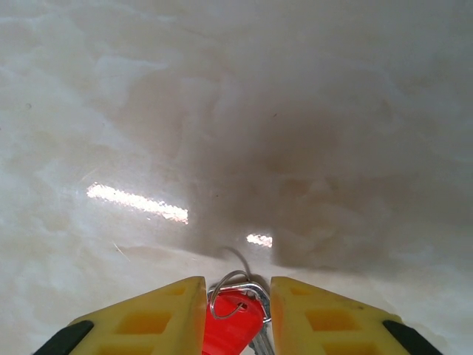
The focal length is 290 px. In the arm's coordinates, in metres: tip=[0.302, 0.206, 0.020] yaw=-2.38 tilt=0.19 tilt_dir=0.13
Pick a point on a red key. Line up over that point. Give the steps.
Red key: at (233, 325)
Spot straight below the gripper: (243, 266)
Offset right in the picture ≈ -0.004 m
Offset up in the picture ≈ -0.023 m
Picture right, in the arm's axes = (cos(yaw), sin(yaw)) = (cos(-2.38), sin(-2.38)) = (-0.724, -0.690)
Picture up, in the arm's axes = (-sin(yaw), cos(yaw)) = (0.690, -0.724)
Move = offset right × picture right + offset up × picture up = -0.004 × (-0.724, -0.690) + (-0.023) × (0.690, -0.724) = (-0.013, 0.019) m
Goal = tip + move = (0.302, 0.206) + (-0.013, 0.019) = (0.289, 0.225) m
Distance to move = √((-0.013)² + 0.019²) = 0.023 m
Lined up to begin with (within 0.02 m)? 0.023 ≥ 0.02, so no
